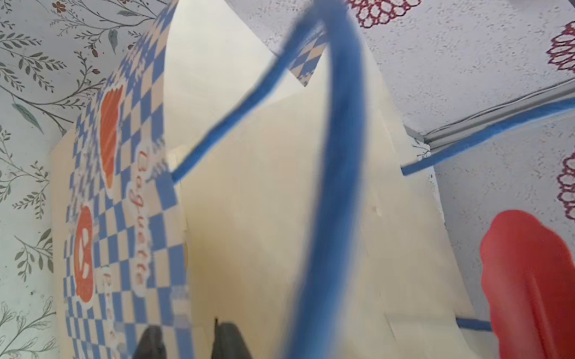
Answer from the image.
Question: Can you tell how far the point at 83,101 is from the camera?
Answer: 367 millimetres

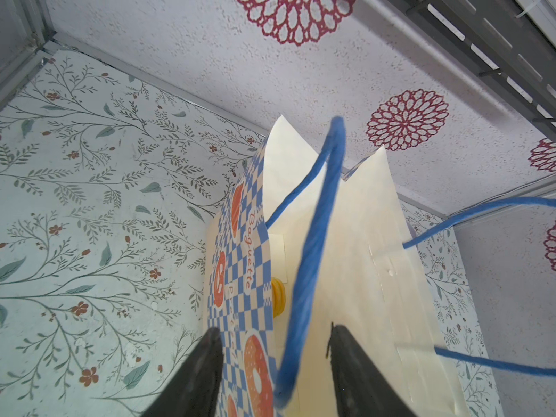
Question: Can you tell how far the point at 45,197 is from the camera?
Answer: 327 millimetres

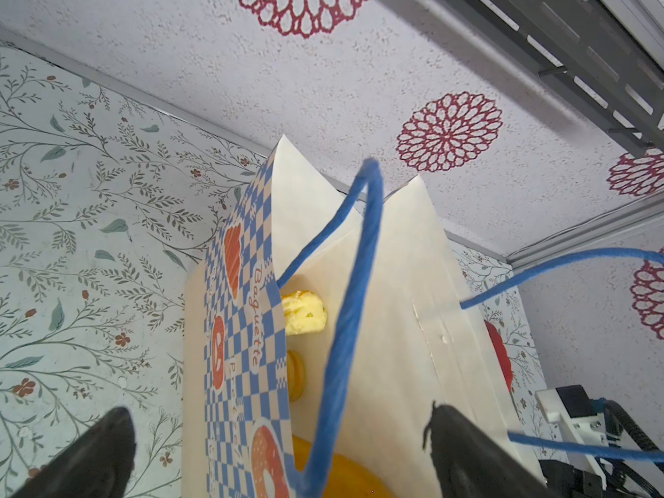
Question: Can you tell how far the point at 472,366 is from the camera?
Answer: 217 millimetres

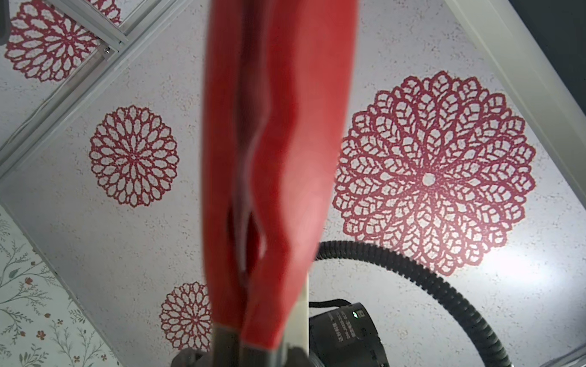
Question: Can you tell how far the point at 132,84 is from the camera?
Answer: 567 millimetres

